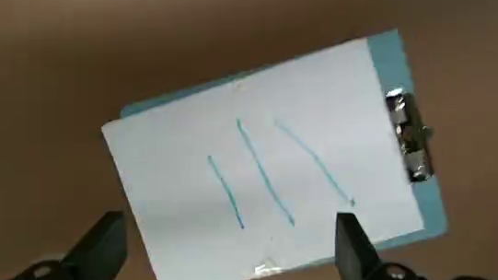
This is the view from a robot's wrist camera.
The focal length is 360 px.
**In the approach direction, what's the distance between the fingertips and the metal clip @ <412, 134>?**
approximately 21.7 centimetres

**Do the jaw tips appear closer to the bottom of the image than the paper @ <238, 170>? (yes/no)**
yes

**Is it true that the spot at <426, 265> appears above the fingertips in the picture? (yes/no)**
no

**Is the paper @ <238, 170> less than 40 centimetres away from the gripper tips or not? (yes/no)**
yes

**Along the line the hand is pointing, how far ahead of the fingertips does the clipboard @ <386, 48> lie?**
approximately 22.8 centimetres

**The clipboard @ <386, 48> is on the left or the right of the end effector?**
right

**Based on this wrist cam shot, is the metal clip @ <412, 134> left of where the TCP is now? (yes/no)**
no

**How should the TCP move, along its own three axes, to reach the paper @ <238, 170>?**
1.0 centimetres left, 5.4 centimetres down, 22.8 centimetres forward

